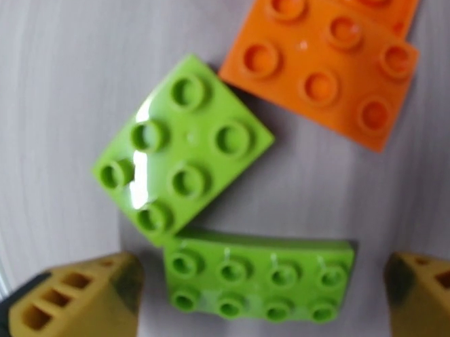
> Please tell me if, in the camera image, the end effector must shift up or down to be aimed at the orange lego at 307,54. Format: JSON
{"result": "up"}
